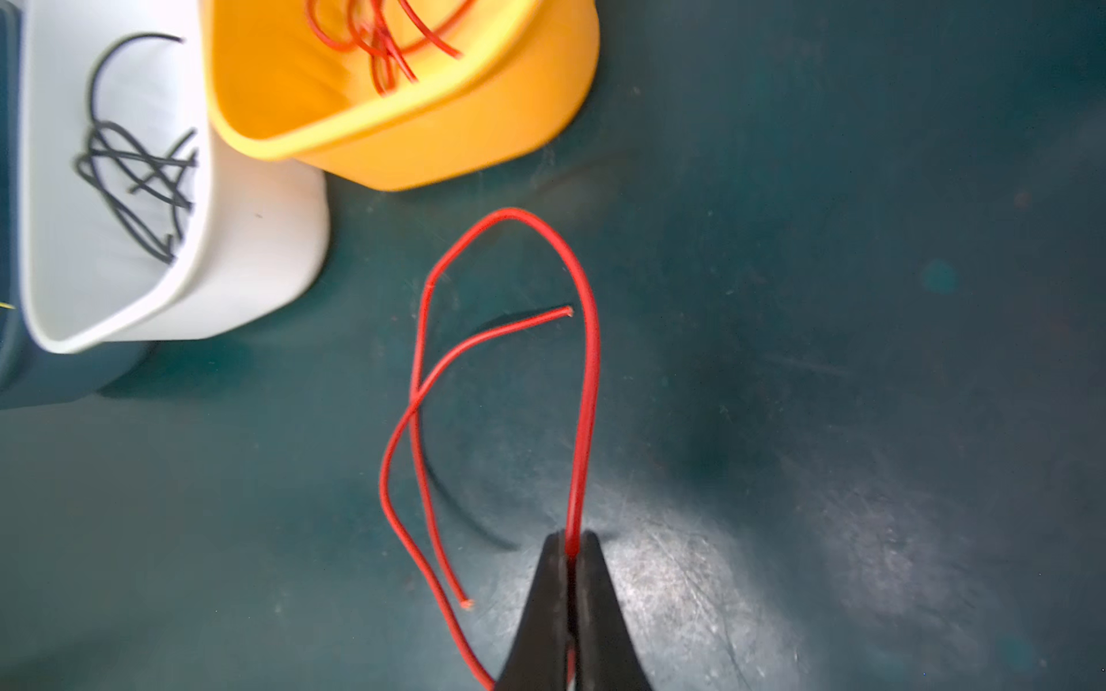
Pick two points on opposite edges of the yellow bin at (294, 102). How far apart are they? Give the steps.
Real span ≈ 15.1 cm
Opposite edges: (208, 95), (586, 95)
Span in the image = 586 - 208 = 378 px
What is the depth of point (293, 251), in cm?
19.5
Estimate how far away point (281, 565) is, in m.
0.217
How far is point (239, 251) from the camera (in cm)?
17.1
